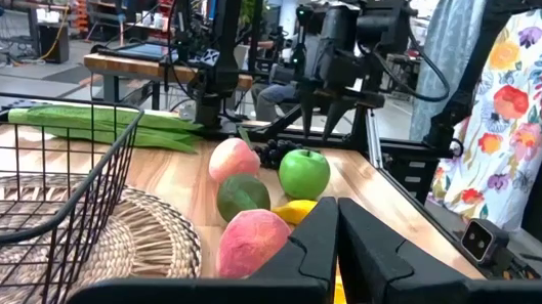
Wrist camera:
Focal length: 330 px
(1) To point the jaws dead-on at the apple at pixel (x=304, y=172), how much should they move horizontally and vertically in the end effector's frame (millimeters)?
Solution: left by 22 mm, down by 148 mm
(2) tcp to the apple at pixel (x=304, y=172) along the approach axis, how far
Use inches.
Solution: 15.3 in
